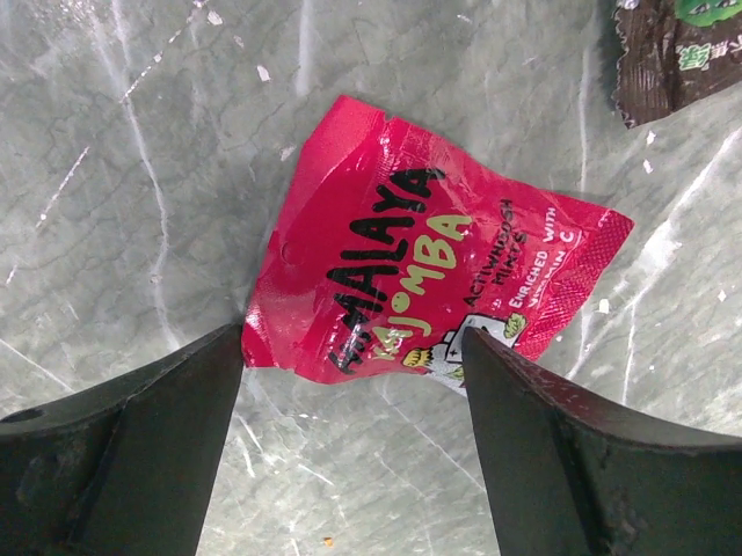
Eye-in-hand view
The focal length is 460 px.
To grab the brown-purple packet near (681,57), do I steer left or right? Tell me briefly. -> Right.
